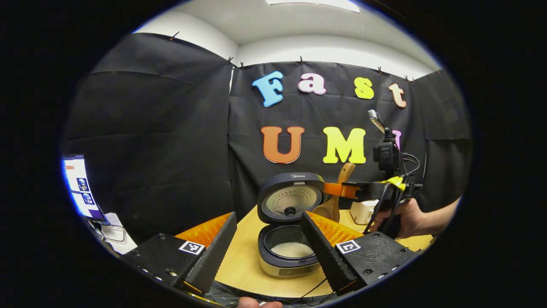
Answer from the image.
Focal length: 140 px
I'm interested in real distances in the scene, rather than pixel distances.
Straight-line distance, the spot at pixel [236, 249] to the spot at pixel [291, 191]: 0.382 meters.
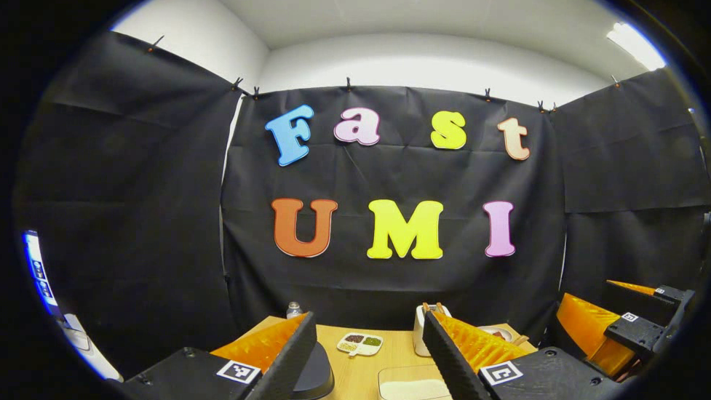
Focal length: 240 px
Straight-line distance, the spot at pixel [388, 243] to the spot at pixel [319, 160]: 0.555 meters.
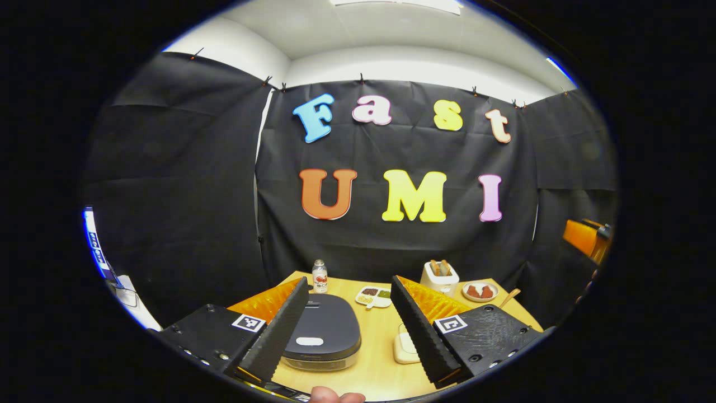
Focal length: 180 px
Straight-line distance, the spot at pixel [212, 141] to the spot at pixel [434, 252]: 1.367 meters.
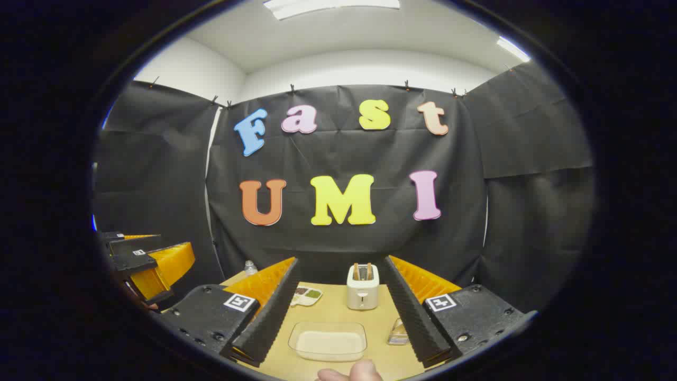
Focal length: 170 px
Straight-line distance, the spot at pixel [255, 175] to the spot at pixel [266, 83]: 1.104 meters.
